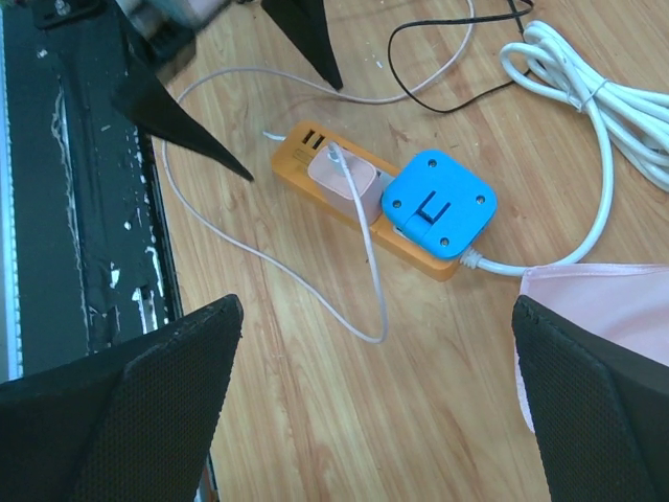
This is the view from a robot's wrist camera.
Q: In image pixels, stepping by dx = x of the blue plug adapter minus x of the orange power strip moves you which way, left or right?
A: right
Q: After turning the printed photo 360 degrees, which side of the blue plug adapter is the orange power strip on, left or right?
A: left
